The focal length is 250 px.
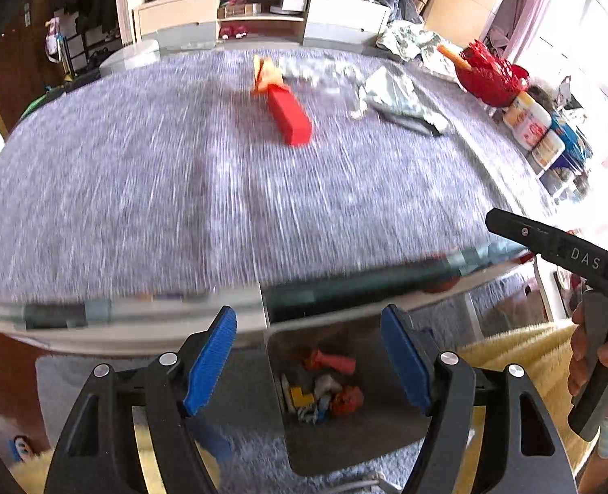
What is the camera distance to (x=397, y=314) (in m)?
0.095

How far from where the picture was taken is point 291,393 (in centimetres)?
42.9

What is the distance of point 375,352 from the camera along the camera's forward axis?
0.455 meters

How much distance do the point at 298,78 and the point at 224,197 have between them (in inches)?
8.45

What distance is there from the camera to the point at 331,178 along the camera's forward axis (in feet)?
0.619

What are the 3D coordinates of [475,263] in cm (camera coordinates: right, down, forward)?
(14.8, 1.4, 18.0)

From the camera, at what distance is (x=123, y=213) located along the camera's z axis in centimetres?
14.8

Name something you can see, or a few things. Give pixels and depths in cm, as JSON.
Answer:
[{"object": "red box", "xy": [292, 115], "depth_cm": 19.2}, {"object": "bin", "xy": [351, 394], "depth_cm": 42.3}, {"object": "bench", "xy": [108, 187], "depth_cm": 15.6}]

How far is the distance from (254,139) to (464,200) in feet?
0.674

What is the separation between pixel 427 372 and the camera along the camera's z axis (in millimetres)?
64

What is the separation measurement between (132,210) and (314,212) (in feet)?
0.443

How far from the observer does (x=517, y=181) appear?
0.256m

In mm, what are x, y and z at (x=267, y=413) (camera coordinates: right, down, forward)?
(-74, 327, 409)

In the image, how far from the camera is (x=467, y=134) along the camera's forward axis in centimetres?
28.4

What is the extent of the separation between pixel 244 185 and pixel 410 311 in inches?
19.97

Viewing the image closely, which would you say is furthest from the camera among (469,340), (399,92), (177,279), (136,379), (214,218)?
(469,340)

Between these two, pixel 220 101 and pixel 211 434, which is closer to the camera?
pixel 220 101

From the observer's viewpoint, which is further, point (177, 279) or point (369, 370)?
point (369, 370)
